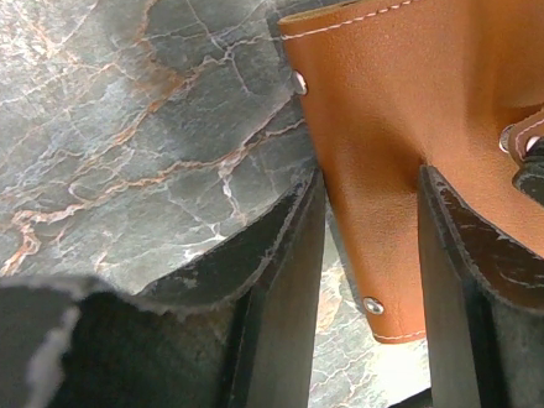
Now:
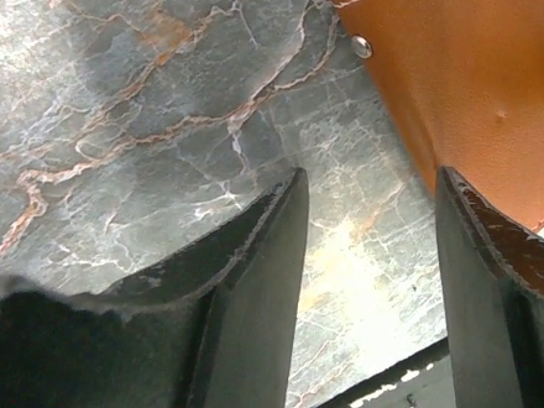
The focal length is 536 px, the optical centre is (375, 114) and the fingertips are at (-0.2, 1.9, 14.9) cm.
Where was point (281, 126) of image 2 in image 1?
[272, 171]
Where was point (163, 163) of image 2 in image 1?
[154, 206]
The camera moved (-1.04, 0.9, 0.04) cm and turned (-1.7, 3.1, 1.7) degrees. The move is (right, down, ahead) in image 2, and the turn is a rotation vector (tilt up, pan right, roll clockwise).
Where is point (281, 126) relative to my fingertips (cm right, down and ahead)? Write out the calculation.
Same point in image 1: (272, 171)
Lens distortion: small
Corrected for the turn = (272, 171) rotated by (1.7, -3.1, -1.7) degrees = (243, 159)
Parallax in x = 243 - 281 = -38 px
Pixels from centre = 243 - 375 = -132 px
Depth = (focal length * move right - pixels from centre * move ahead) / parallax = (536 * (-1.04) - (-132) * 0.04) / (-38) = (-557.44 - (-5.28)) / (-38) = -552.16 / (-38) = 14.5 cm
Right of the camera = (x - centre x) * depth / focal length = (281 - 375) * 14.5 / 536 = -2.5 cm
Down from the camera = (y - centre y) * depth / focal length = (126 - 114) * 14.5 / 536 = 0.3 cm
Offset = (right, down, depth) - fingertips = (-2.5, 0.3, 14.5) - (-0.2, 1.9, 14.9) = (-2.3, -1.6, -0.4) cm
Would the fingertips close on that exact spot? maybe
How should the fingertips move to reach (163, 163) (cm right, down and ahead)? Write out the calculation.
Same point in image 1: (154, 206)
Lens distortion: small
Corrected for the turn = (154, 206) rotated by (1.7, -3.1, -1.7) degrees = (123, 199)
Parallax in x = 123 - 163 = -40 px
Pixels from centre = 123 - 375 = -252 px
Depth = (focal length * move right - pixels from centre * move ahead) / parallax = (536 * (-1.04) - (-252) * 0.04) / (-40) = (-557.44 - (-10.08)) / (-40) = -547.36 / (-40) = 13.7 cm
Right of the camera = (x - centre x) * depth / focal length = (163 - 375) * 13.7 / 536 = -5.4 cm
Down from the camera = (y - centre y) * depth / focal length = (163 - 114) * 13.7 / 536 = 1.3 cm
Offset = (right, down, depth) - fingertips = (-5.4, 1.3, 13.7) - (-0.2, 1.9, 14.9) = (-5.2, -0.6, -1.2) cm
Would the fingertips close on that exact spot? no
